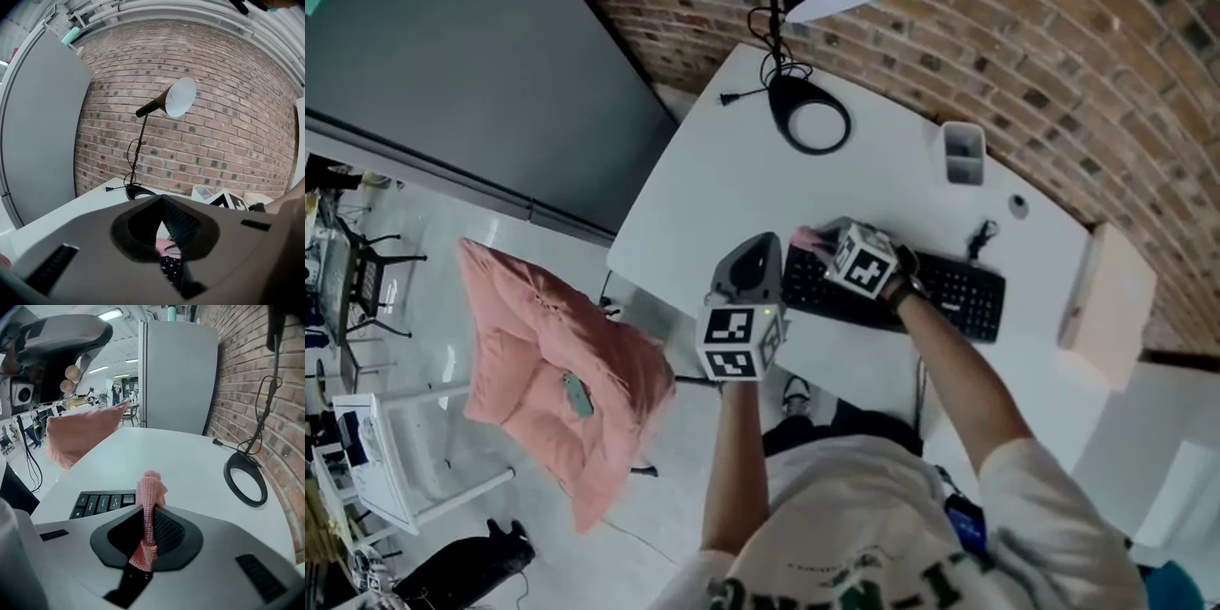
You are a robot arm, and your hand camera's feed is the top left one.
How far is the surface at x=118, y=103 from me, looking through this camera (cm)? 55.0cm
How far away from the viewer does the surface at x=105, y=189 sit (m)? 0.416m
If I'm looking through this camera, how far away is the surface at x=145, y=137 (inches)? 21.2in
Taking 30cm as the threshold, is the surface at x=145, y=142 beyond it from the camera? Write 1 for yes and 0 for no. 1
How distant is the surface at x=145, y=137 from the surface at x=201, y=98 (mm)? 434mm
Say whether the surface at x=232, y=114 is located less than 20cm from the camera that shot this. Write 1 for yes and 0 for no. 0
